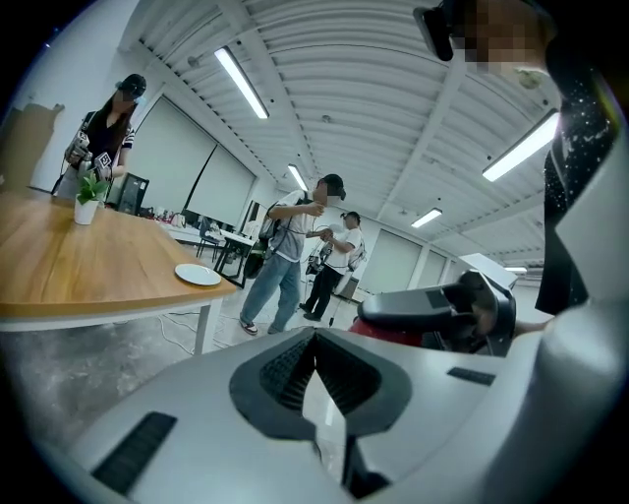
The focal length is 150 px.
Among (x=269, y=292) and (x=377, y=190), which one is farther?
(x=377, y=190)

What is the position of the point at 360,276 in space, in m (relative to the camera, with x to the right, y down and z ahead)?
(1.513, 0.744, 4.652)

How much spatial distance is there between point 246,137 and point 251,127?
0.560 meters

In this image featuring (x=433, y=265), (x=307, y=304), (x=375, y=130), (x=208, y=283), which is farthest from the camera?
(x=433, y=265)

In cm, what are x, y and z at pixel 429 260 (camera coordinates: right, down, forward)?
(399.8, 24.6, 432.7)

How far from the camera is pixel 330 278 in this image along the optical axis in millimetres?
2196

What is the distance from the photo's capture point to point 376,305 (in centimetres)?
12.5

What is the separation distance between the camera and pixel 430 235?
4163 mm

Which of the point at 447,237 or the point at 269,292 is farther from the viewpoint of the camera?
the point at 447,237

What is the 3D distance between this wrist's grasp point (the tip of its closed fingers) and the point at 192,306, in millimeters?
482

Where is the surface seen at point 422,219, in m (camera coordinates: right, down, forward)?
(2.476, -0.781, 2.898)

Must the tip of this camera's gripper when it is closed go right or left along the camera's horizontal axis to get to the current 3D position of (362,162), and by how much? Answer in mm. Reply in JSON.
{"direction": "right", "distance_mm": 981}

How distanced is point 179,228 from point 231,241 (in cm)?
187.0

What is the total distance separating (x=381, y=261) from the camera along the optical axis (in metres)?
4.594

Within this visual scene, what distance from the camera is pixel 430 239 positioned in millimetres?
4166

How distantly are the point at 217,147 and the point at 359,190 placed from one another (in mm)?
3990

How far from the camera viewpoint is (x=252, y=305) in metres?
1.350

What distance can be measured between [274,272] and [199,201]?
12.065ft

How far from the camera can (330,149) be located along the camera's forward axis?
2628 mm

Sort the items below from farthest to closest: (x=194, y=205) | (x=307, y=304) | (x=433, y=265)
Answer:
(x=433, y=265), (x=194, y=205), (x=307, y=304)

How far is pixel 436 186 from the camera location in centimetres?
220.2

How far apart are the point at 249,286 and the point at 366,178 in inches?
134.55

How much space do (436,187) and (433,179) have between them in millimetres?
232

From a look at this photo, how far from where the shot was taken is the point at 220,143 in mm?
2964

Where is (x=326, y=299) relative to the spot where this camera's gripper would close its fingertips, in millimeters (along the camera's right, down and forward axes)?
(203, 689, 2184)

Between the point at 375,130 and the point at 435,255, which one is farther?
the point at 435,255

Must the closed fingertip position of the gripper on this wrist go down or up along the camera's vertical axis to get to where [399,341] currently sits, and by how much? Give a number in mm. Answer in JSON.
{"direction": "down", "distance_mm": 29}
